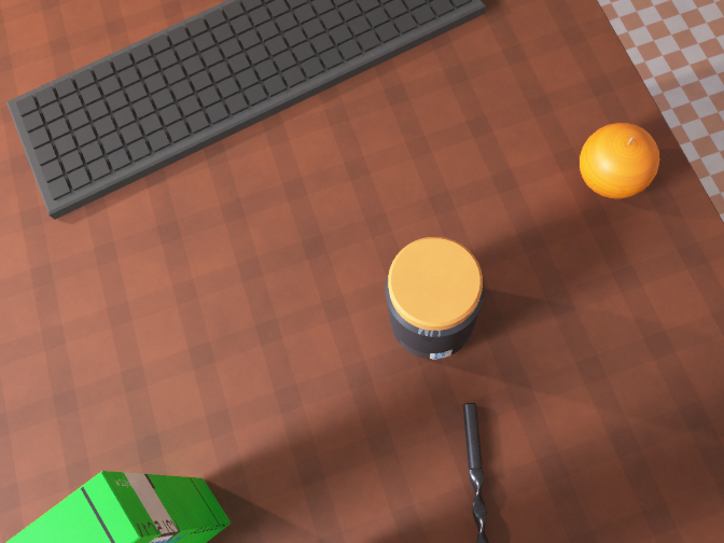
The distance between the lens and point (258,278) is 56.1 centimetres.
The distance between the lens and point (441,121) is 59.5 centimetres.
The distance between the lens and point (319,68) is 60.2 centimetres.
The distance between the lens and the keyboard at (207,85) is 60.6 centimetres.
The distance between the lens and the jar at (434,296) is 43.6 centimetres.
